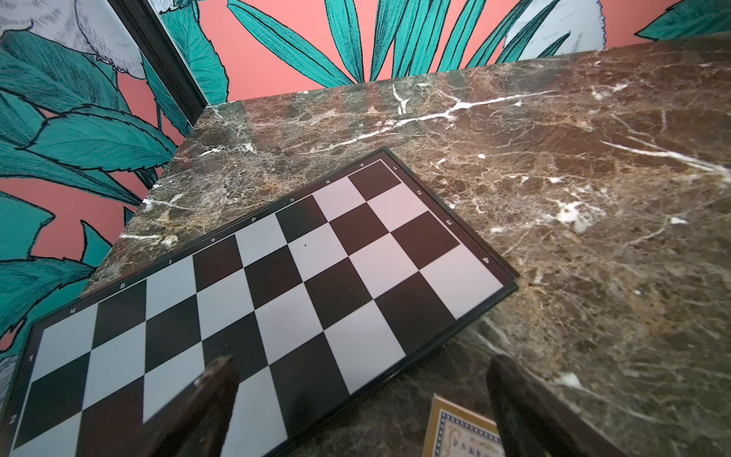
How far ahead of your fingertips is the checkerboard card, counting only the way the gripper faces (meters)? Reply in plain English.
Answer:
I'd say 0.061 m.
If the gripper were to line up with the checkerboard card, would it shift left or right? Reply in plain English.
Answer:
I'd say left.
